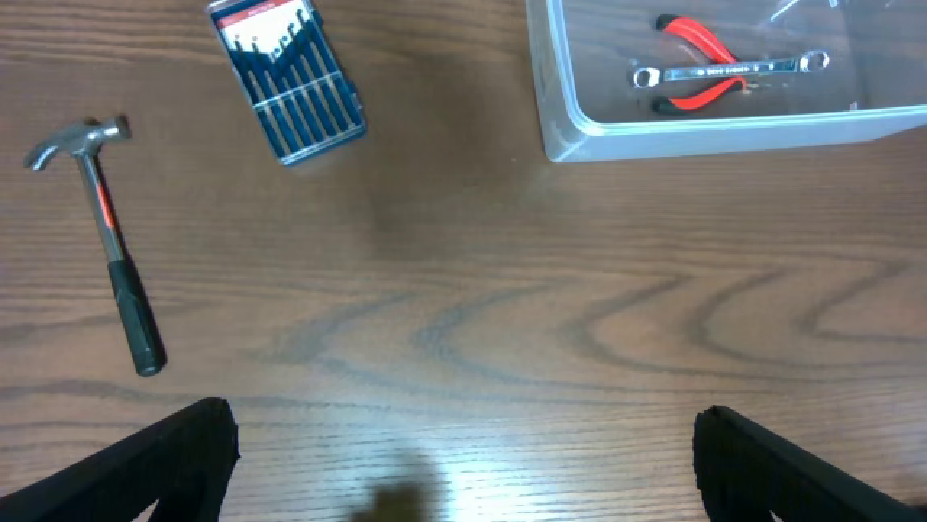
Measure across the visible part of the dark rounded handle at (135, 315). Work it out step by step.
Physical size ≈ 8.1 cm
Edge pixels: (118, 261), (154, 373)
Apparent size = √((154 - 118)² + (373 - 261)²) = 118 px
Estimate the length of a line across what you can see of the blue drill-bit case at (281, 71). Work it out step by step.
Physical size ≈ 7.0 cm
Edge pixels: (245, 89), (329, 48)
Apparent size = √((329 - 245)² + (89 - 48)²) = 93 px
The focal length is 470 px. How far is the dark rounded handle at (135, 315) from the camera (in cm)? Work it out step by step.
Depth = focal length · physical size / apparent size = 470 · 8.1 / 118 = 32.3 cm
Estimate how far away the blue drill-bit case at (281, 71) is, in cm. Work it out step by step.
Depth = focal length · physical size / apparent size = 470 · 7.0 / 93 = 35.4 cm
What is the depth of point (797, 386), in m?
0.373
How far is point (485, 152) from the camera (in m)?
0.366
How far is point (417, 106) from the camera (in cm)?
36.4
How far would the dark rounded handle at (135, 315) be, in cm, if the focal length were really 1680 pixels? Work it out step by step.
Depth = focal length · physical size / apparent size = 1680 · 8.1 / 118 = 115.3 cm
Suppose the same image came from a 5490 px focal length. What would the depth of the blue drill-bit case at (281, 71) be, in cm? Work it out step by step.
Depth = focal length · physical size / apparent size = 5490 · 7.0 / 93 = 413.2 cm
